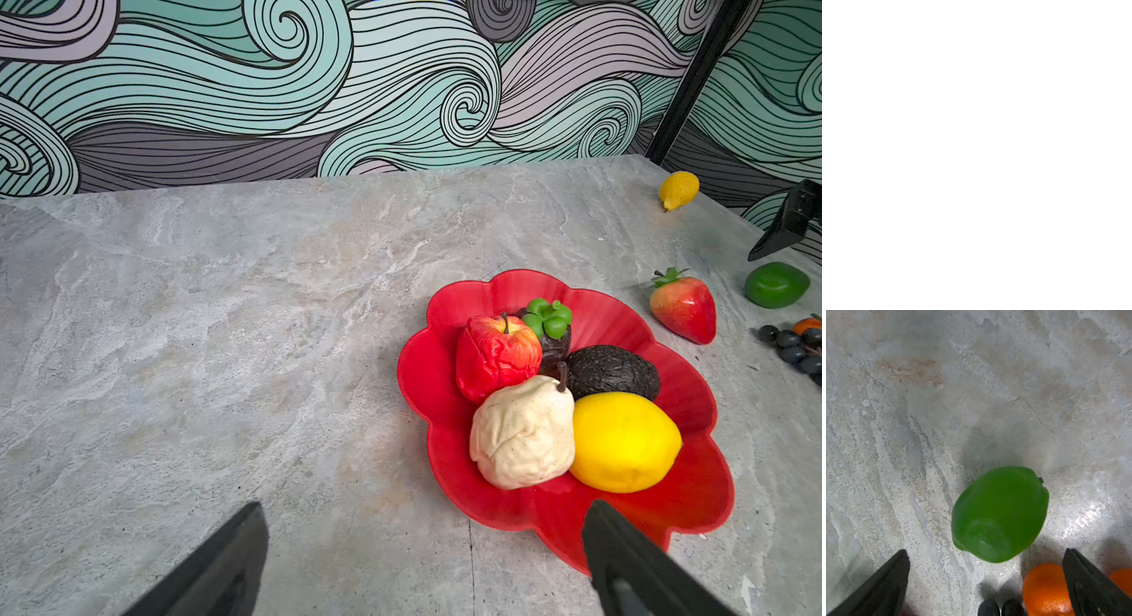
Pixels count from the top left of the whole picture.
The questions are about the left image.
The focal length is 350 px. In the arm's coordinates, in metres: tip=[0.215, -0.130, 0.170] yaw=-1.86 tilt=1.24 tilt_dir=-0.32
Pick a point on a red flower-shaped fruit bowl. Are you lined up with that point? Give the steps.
Red flower-shaped fruit bowl: at (419, 373)
Going straight down, the gripper lands at: (398, 608)
Gap right in the image: about 0.010 m
Gap up in the image: about 0.139 m
Image right, in the arm's axes = (cos(yaw), sin(yaw)) = (cos(-1.86), sin(-1.86)) = (-0.285, -0.958)
Image up, in the arm's axes = (-sin(yaw), cos(yaw)) = (0.958, -0.285)
Move = gap right * image right + gap up * image up = 0.010 * (-0.285, -0.958) + 0.139 * (0.958, -0.285) = (0.130, -0.049) m
Goal = tip + move = (0.215, -0.130) + (0.130, -0.049) = (0.345, -0.179) m
Length of the move = sqrt(0.130^2 + (-0.049)^2) = 0.139 m
Lined up (within 0.02 m)? 0.139 >= 0.02, so no
